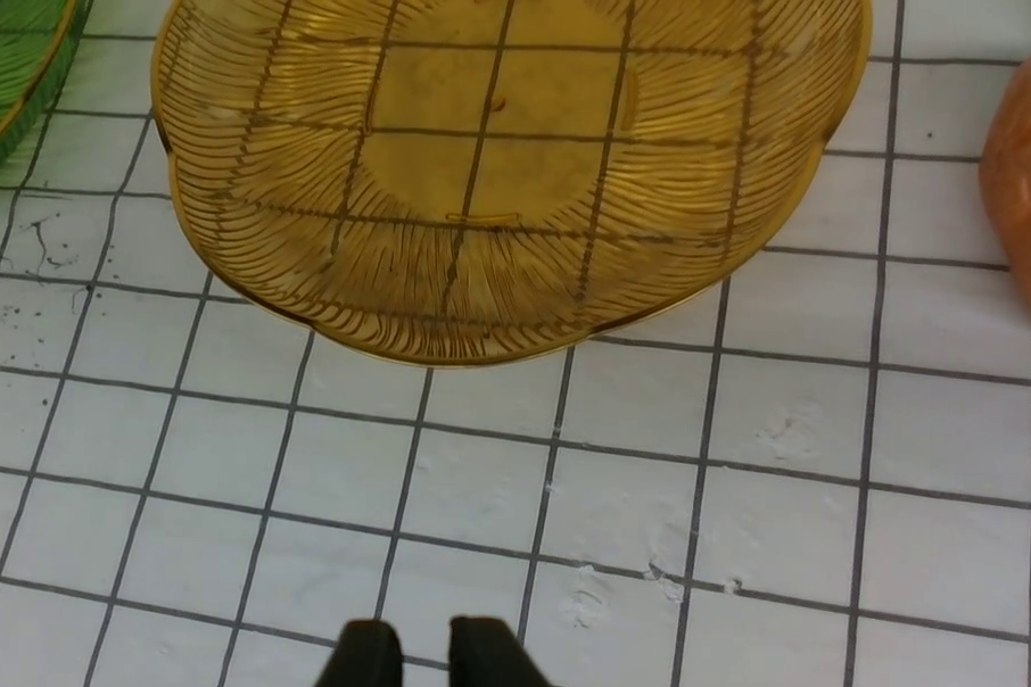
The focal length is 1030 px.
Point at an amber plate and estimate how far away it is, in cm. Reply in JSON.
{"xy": [479, 172], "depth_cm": 39.4}
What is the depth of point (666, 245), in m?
0.36
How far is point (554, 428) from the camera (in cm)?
35.4
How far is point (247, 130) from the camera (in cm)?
41.5
